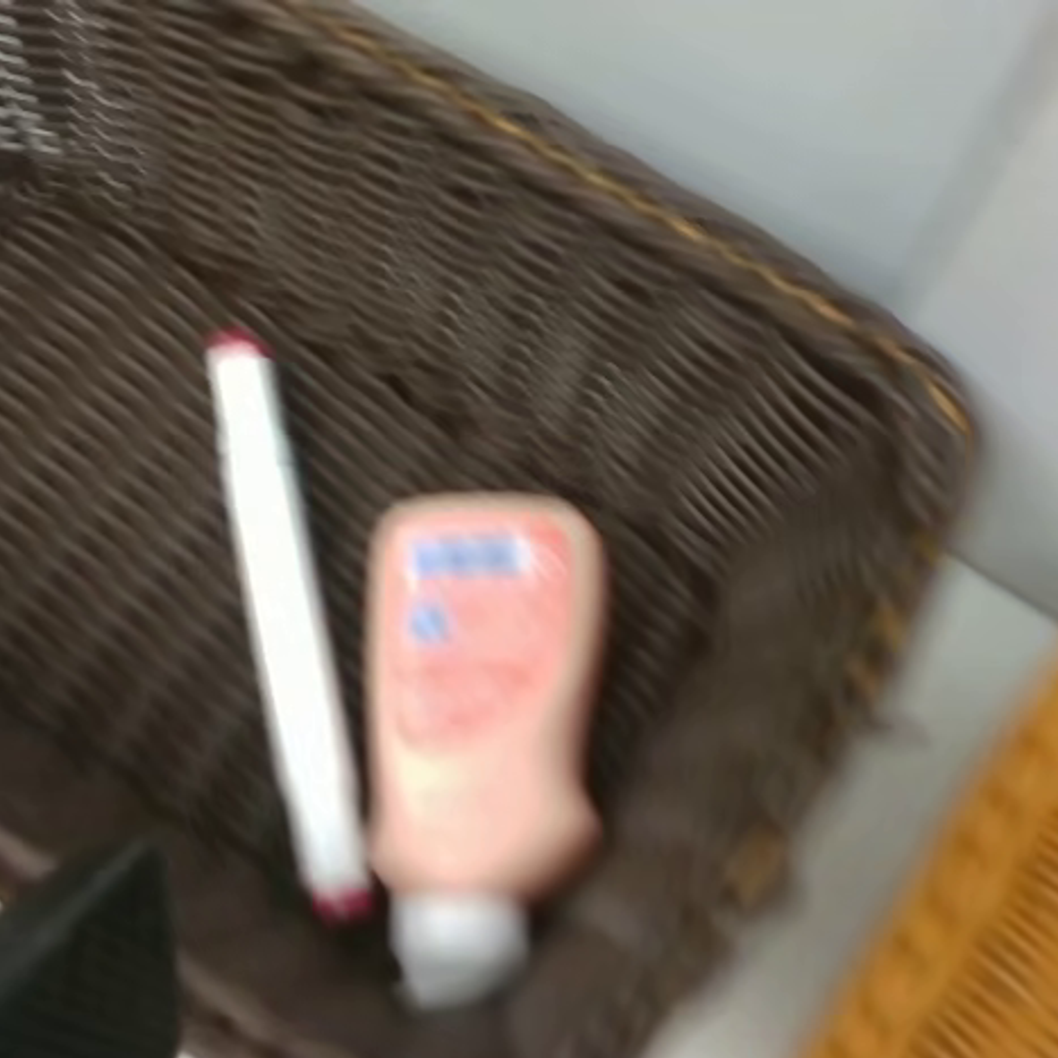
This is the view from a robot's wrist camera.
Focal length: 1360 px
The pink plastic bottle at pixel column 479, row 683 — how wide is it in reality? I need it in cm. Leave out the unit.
4.9
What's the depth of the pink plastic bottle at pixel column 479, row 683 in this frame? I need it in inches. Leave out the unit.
12.0
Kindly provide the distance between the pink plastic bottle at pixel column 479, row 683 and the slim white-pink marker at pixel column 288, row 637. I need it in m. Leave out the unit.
0.056
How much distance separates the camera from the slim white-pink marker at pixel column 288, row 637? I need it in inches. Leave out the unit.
13.0
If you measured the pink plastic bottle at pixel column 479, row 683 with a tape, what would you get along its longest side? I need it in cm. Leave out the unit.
11.0
